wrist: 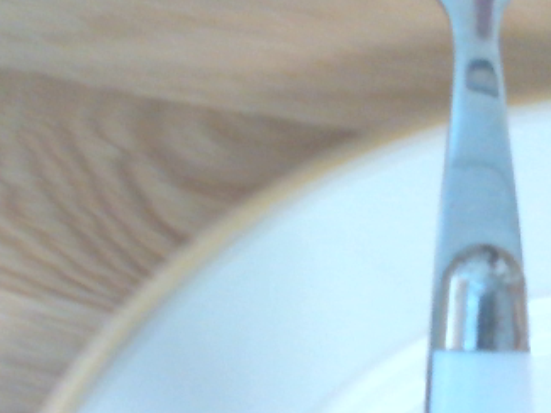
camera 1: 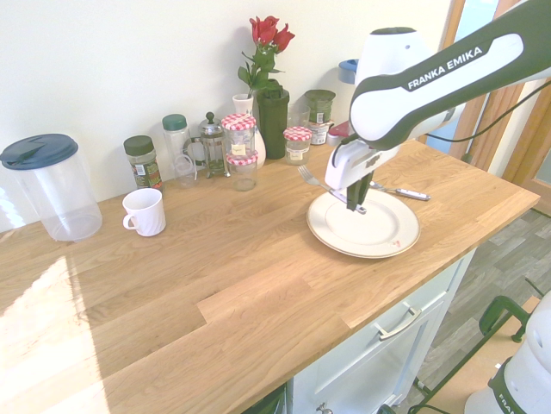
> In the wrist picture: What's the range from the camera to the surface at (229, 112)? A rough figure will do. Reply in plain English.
Somewhere near 23 centimetres.
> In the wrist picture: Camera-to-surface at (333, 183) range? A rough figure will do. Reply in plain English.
20 centimetres.
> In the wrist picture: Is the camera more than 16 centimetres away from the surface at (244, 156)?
Yes
